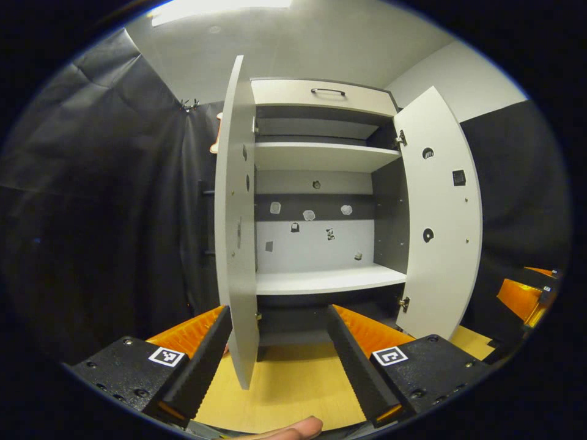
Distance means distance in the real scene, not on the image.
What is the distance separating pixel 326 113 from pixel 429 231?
50.4 cm

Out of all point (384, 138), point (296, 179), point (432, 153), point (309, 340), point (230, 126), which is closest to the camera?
point (230, 126)

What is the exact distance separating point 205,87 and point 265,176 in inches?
34.06

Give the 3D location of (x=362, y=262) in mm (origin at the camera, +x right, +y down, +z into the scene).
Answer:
(307, 211, 811)

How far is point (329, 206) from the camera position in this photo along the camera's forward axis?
787 mm

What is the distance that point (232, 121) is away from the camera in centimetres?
25.4

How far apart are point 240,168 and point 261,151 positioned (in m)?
0.236

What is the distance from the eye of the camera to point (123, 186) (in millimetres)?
462

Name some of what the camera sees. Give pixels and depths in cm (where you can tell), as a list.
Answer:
- slim curved handle (328,92): 50.2 cm
- pale wood-toned floor (285,385)
- shoe cabinet (316,201): 78.0 cm

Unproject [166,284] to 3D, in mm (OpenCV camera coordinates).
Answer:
(-558, 326, 691)

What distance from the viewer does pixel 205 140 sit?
0.850m

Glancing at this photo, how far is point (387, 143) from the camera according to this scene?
0.597 m

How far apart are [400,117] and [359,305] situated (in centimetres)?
80.2

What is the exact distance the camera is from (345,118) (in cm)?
57.7

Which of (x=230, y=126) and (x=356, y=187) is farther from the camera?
(x=356, y=187)

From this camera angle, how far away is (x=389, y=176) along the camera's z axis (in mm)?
639

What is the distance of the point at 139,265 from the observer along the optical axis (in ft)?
1.768

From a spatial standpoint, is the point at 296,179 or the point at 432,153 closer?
the point at 432,153
